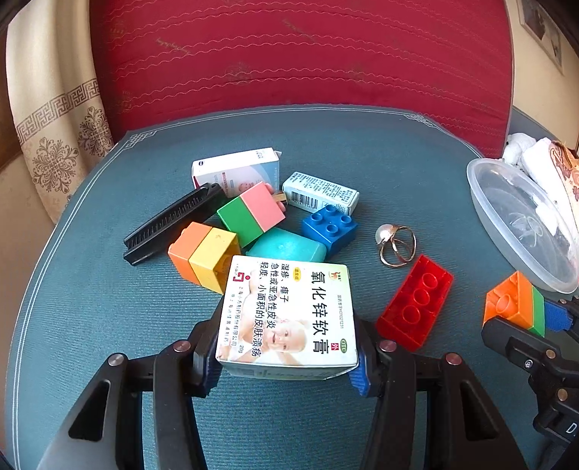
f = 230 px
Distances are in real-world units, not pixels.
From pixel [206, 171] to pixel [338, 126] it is 28.3 centimetres.
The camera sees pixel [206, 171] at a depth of 18.0 centimetres.
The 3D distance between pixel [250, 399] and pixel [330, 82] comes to 65.3 centimetres.
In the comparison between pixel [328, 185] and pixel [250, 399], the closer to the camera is pixel [250, 399].
